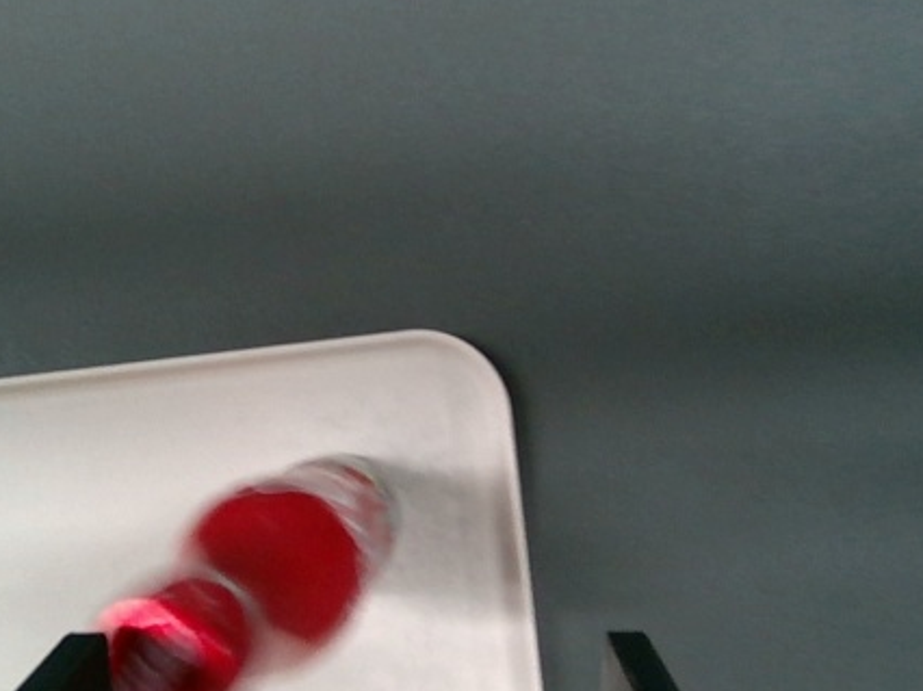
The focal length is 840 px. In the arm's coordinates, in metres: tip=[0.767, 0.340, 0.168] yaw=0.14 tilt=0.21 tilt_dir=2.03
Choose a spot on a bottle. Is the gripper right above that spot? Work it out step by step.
Bottle: at (280, 562)
Spot straight below the gripper: (408, 531)
Offset right in the picture ~ -0.022 m
Offset up in the picture ~ 0.010 m, after correcting for the viewing angle (in raw pixels, the point is below the landing spot)
Picture right, in the arm's axes = (cos(yaw), sin(yaw)) = (cos(0.14), sin(0.14)) = (0.990, 0.140)
Picture up, in the arm's axes = (-sin(yaw), cos(yaw)) = (-0.140, 0.990)
Move = offset right * picture right + offset up * picture up = -0.022 * (0.990, 0.140) + 0.010 * (-0.140, 0.990) = (-0.023, 0.007) m
Goal = tip + move = (0.767, 0.340) + (-0.023, 0.007) = (0.744, 0.347) m
Distance to move = sqrt((-0.023)**2 + 0.007**2) = 0.024 m
Lined up (within 0.02 m)? 0.024 >= 0.02, so no
